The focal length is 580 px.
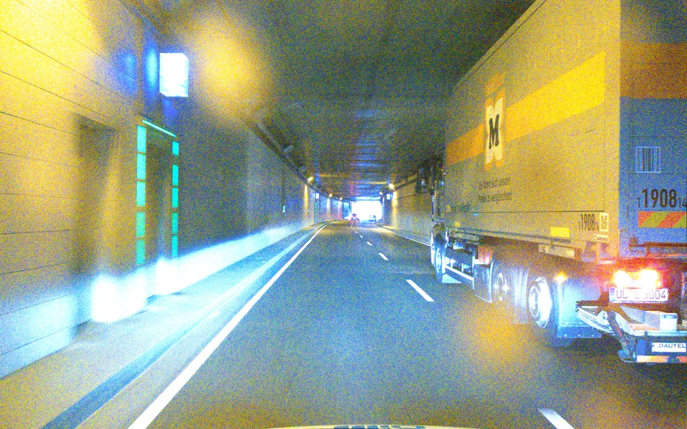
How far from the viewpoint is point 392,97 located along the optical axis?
16.3 m

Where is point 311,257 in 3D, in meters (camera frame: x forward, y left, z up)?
(19.22, 1.27, -1.49)

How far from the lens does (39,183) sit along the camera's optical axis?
16.2 ft

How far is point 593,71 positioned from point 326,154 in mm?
27362

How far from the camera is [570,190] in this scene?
5.95 m

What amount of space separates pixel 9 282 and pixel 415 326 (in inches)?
195

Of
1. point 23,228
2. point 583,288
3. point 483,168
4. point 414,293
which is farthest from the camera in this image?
point 414,293

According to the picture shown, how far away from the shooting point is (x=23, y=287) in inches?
185

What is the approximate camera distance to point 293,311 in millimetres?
8818

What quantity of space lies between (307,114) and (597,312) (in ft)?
48.7

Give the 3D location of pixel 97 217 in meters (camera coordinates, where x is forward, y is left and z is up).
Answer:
(6.15, 2.68, -0.07)

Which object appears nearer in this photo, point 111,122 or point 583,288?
point 583,288

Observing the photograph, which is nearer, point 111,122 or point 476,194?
point 111,122

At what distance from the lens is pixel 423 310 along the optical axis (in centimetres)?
911

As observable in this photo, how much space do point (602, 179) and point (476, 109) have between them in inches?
190

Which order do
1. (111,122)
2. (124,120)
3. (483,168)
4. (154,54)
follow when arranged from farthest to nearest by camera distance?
(483,168), (154,54), (124,120), (111,122)

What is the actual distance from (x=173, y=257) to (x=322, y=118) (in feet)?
37.6

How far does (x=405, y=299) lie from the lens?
34.1 ft

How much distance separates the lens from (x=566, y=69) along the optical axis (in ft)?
19.7

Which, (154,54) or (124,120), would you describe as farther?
(154,54)

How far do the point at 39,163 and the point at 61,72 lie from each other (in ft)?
3.07

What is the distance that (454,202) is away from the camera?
452 inches

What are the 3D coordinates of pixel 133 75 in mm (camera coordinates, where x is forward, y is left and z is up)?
(7163, 2674, 1597)
